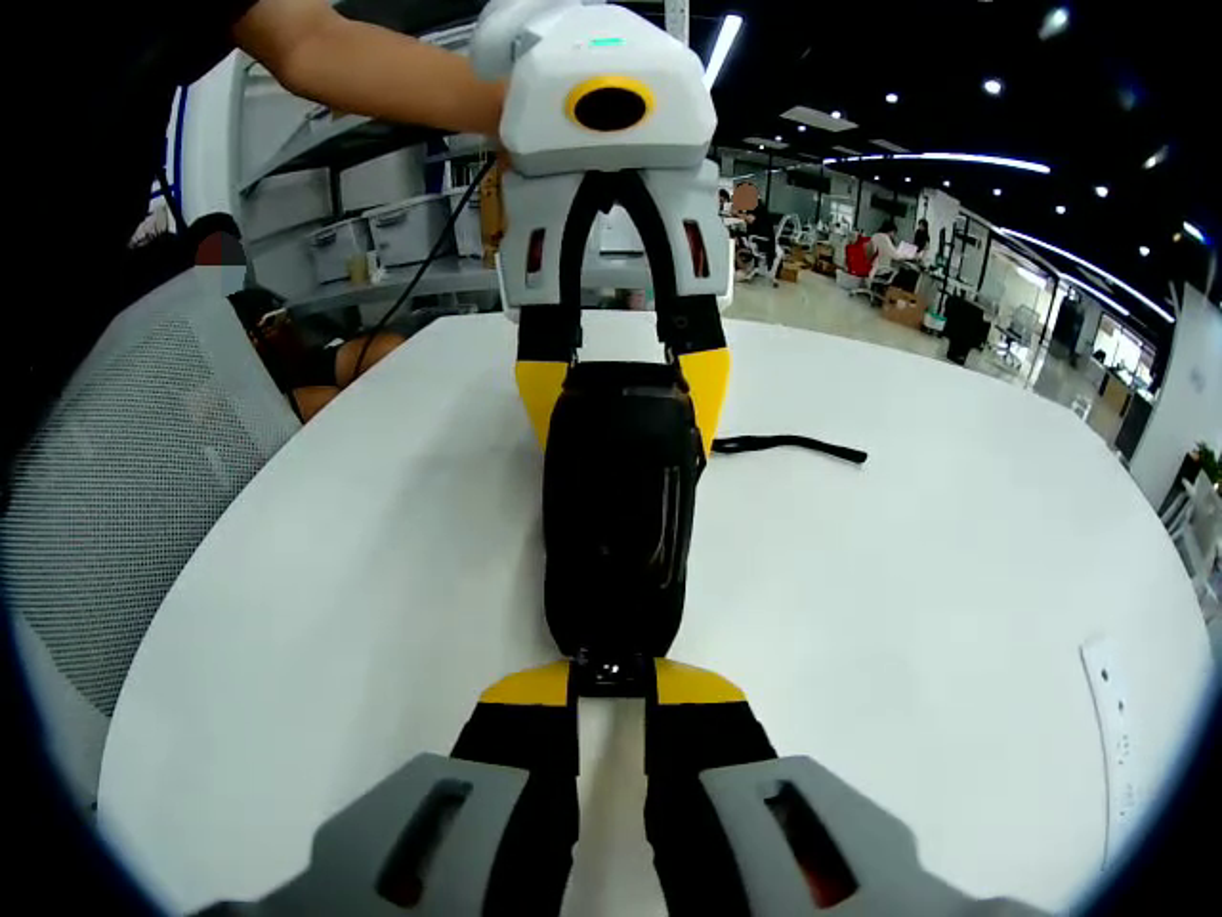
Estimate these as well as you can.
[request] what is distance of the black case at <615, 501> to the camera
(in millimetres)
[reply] roughly 98 millimetres
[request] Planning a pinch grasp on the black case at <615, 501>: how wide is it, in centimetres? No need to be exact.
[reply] roughly 4 centimetres
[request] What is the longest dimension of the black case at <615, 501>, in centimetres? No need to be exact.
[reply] roughly 9 centimetres
